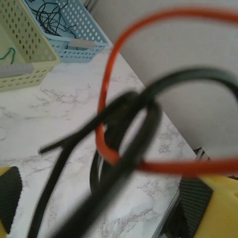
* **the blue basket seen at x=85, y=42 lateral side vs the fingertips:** left
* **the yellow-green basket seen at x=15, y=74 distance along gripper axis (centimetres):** 22
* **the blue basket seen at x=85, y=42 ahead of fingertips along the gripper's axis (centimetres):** 41
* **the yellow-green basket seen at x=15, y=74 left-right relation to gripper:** left
